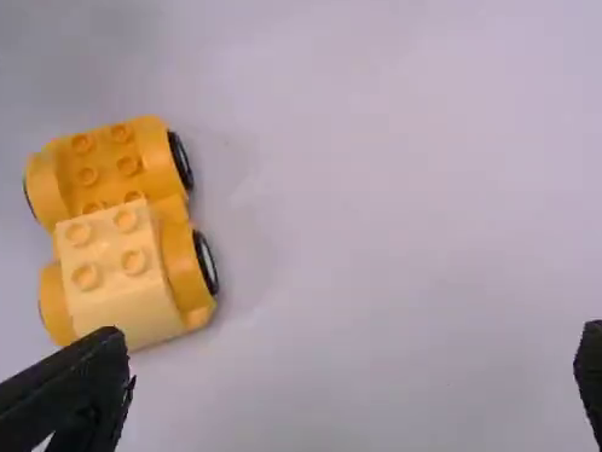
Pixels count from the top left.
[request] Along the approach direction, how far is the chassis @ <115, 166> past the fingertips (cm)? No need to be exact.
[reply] 11
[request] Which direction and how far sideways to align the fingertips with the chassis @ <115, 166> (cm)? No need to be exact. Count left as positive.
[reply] 10
